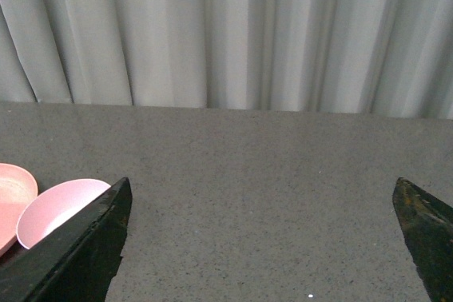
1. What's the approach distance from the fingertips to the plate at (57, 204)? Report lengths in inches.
9.7 inches.
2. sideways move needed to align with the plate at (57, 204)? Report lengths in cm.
25.1 centimeters left.
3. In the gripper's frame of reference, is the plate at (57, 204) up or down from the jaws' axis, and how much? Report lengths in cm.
26.4 centimeters down.
